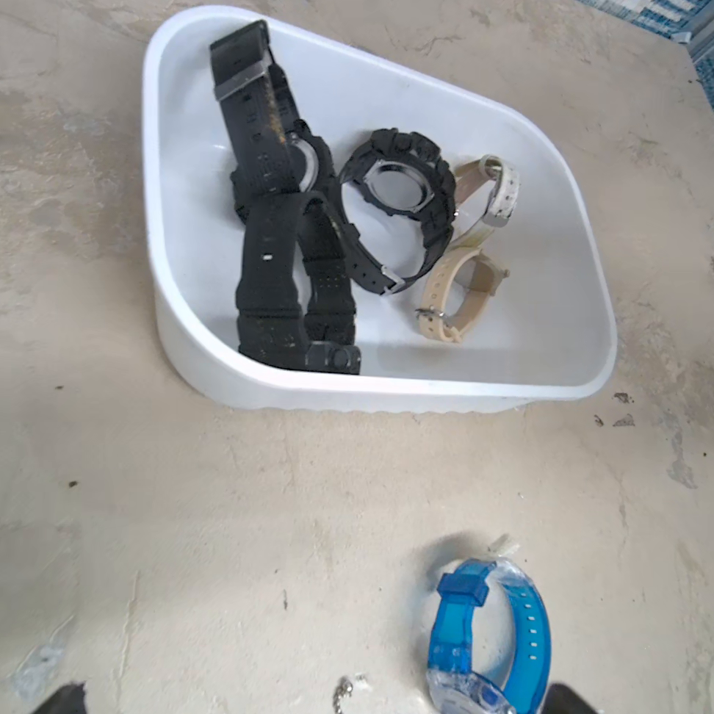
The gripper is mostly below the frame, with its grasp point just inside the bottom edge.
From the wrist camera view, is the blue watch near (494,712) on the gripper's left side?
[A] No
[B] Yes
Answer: A
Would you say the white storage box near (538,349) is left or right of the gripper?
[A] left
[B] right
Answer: B
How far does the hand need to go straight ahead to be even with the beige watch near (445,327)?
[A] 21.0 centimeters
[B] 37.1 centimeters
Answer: A
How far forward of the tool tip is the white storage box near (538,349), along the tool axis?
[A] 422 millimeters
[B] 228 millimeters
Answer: B
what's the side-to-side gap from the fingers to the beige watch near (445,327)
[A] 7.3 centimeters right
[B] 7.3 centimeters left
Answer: A
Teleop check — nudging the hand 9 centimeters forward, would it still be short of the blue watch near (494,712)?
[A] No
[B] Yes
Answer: A
